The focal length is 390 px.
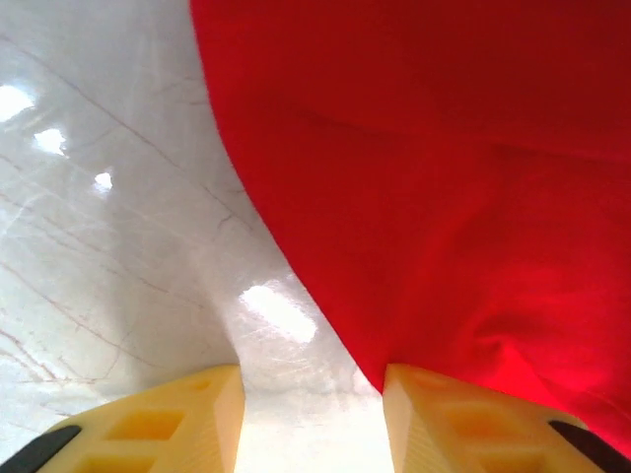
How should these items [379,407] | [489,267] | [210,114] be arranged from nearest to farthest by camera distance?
[210,114], [489,267], [379,407]

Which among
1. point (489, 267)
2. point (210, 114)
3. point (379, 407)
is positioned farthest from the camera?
point (379, 407)

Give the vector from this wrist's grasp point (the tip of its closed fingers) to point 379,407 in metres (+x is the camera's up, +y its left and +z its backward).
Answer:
(-0.010, -0.018, -0.010)

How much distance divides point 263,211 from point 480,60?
0.143 feet

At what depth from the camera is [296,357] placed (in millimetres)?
89

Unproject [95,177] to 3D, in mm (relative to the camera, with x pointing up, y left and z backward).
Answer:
(10, 35, -63)

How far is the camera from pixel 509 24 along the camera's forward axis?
6.2 centimetres

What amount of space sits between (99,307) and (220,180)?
0.04 metres

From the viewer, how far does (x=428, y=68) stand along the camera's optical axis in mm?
61

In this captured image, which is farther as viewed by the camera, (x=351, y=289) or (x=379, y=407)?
(x=379, y=407)

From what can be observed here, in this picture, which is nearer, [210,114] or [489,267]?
[210,114]

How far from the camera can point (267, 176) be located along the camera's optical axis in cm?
6.6

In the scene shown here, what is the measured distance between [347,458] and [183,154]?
0.10 meters

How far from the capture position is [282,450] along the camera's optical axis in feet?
0.35

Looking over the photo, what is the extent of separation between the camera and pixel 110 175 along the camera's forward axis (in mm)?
63

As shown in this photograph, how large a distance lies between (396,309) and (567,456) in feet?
0.12

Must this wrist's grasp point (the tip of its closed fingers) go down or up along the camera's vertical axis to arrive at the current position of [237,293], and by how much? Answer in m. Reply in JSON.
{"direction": "up", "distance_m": 0.024}

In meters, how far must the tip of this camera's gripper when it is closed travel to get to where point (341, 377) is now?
0.007

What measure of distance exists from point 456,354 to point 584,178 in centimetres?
4.5

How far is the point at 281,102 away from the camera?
61 millimetres

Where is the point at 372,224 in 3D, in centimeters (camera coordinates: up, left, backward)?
(0.3, -1.2, -7.2)

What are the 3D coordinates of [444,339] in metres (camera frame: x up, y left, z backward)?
(-0.023, -0.030, -0.086)

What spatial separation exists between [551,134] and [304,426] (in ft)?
0.29

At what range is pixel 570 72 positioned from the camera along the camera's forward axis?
64 mm

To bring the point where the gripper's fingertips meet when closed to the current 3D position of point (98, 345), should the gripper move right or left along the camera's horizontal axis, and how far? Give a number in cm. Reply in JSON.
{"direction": "left", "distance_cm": 4.4}

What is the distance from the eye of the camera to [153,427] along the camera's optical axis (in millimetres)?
71

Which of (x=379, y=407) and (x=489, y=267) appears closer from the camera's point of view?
(x=489, y=267)
